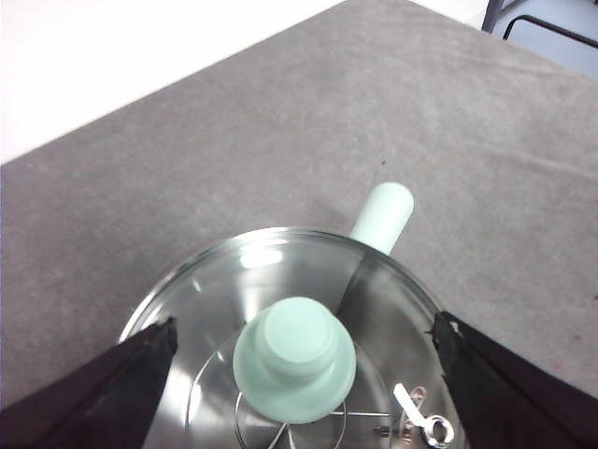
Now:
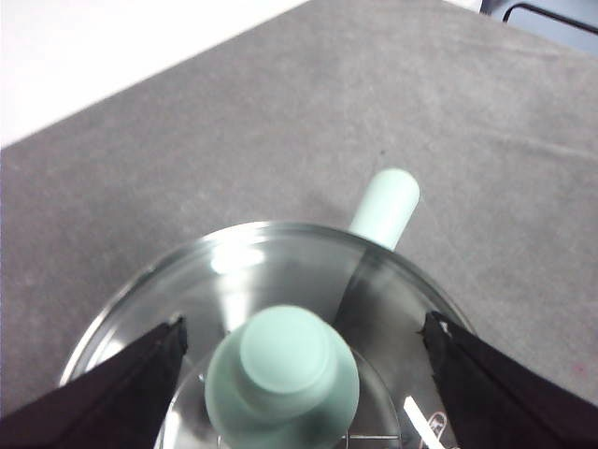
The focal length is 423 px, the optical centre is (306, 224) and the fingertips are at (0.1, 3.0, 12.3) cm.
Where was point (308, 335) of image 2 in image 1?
[317, 320]
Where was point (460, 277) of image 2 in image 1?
[450, 280]
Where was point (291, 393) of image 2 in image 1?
[303, 363]
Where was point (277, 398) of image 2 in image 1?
[292, 366]
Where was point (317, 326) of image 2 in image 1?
[324, 314]
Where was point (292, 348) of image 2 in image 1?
[305, 329]
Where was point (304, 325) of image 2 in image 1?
[314, 313]
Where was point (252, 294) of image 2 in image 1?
[266, 288]
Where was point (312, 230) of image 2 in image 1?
[319, 235]
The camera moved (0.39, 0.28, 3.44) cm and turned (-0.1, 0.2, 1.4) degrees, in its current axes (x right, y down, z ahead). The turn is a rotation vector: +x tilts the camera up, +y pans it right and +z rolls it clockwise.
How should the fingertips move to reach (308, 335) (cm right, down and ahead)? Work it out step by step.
Same point in image 1: (317, 320)
Lens distortion: small
Without the rotation = (317, 320) rotated by (0.1, -0.2, -1.4) degrees = (318, 319)
Shift in y = 319 − 335 = -16 px
Pixels from centre = 319 − 224 = 95 px
Depth = (focal length × move down − pixels from centre × move ahead) ÷ shift = (423 × 0.28 − 95 × 3.44) ÷ (-16) = (118.44 − 326.8) ÷ (-16) = -208.36 ÷ (-16) = 13.0 cm
Right of the camera = (x − centre x) × depth ÷ focal length = (308 − 306) × 13.0 ÷ 423 = 0.1 cm
Down from the camera = (y − centre y) × depth ÷ focal length = (335 − 224) × 13.0 ÷ 423 = 3.4 cm
From the fingertips = (right, down, depth) − fingertips = (0.1, 3.4, 13.0) − (0.1, 3.0, 12.3) = (0.0, 0.4, 0.7) cm
Would the fingertips close on that exact spot? maybe
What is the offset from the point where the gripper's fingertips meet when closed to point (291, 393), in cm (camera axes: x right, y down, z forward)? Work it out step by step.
Same point in image 1: (303, 363)
Lens distortion: small
Without the rotation = (303, 363) rotated by (0.1, -0.2, -1.4) degrees = (305, 362)
Shift in y = 362 − 393 = -31 px
Pixels from centre = 362 − 224 = 138 px
Depth = (focal length × move down − pixels from centre × move ahead) ÷ shift = (423 × 0.28 − 138 × 3.44) ÷ (-31) = (118.44 − 474.72) ÷ (-31) = -356.28 ÷ (-31) = 11.5 cm
Right of the camera = (x − centre x) × depth ÷ focal length = (291 − 306) × 11.5 ÷ 423 = -0.4 cm
Down from the camera = (y − centre y) × depth ÷ focal length = (393 − 224) × 11.5 ÷ 423 = 4.6 cm
From the fingertips = (right, down, depth) − fingertips = (-0.4, 4.6, 11.5) − (0.1, 3.0, 12.3) = (-0.5, 1.6, -0.8) cm
Would the fingertips close on that exact spot? maybe
